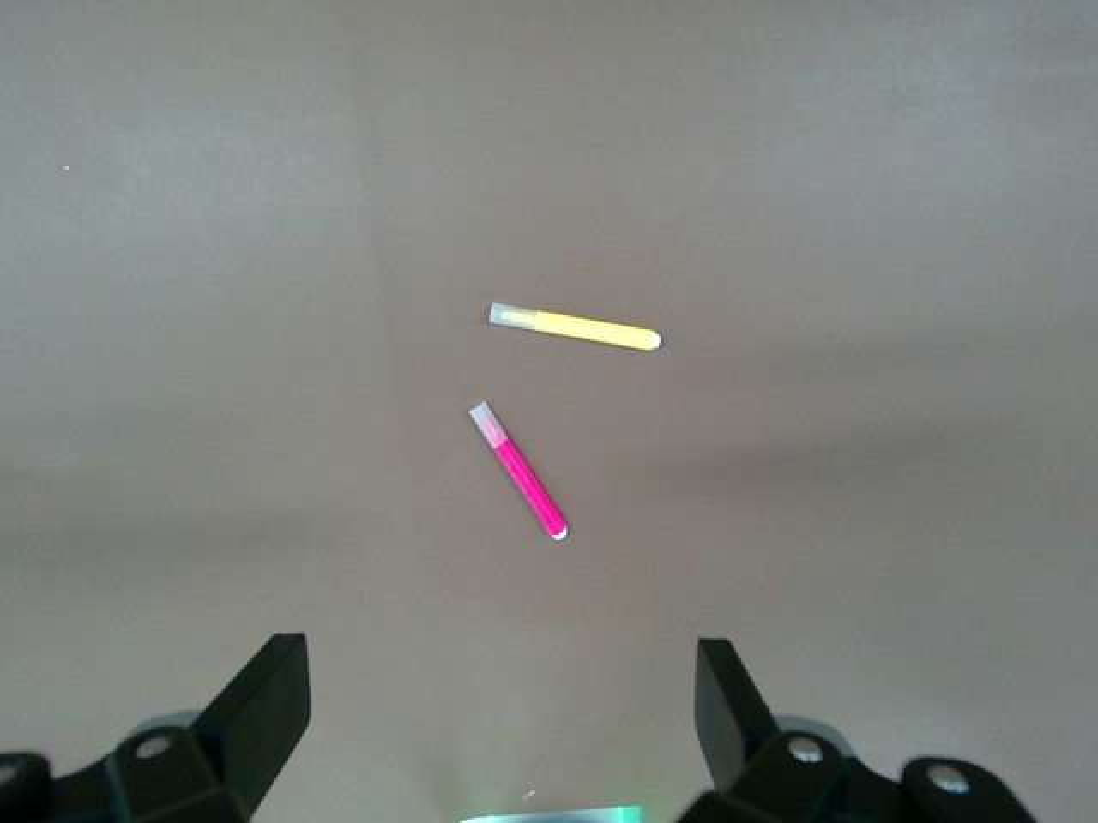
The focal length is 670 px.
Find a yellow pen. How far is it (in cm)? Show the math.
Position in the image: (505, 316)
Edges: (489, 312), (660, 342)
Span in pixels = √((660 - 489)² + (342 - 312)²) = 174 px
Actual span ≈ 13.4 cm
Depth = focal length × actual span / span in pixels = 670 × 13.4 / 174 = 51.6 cm
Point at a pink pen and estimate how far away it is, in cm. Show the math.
Position in the image: (482, 415)
Edges: (476, 406), (563, 537)
Span in pixels = √((563 - 476)² + (537 - 406)²) = 157 px
Actual span ≈ 13.4 cm
Depth = focal length × actual span / span in pixels = 670 × 13.4 / 157 = 57.2 cm
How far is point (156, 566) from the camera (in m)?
0.571
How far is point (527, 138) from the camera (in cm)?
48.0
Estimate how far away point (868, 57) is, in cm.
46.7
